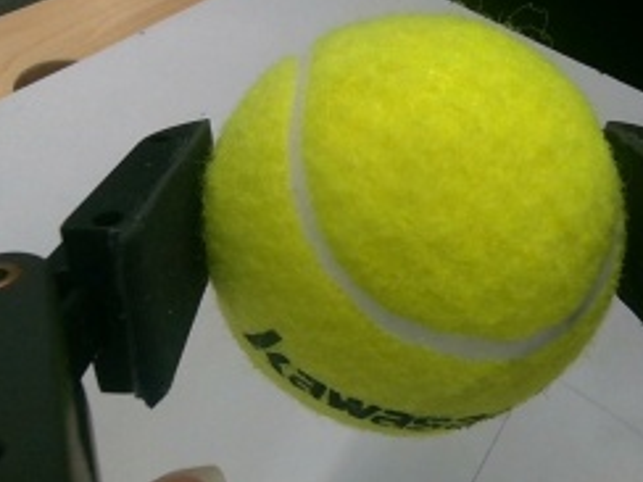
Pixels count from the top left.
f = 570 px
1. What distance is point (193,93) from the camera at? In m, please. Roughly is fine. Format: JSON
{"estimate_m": 0.33}
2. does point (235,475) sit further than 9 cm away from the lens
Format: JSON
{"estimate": true}
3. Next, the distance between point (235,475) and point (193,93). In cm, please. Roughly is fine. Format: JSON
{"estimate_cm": 21}
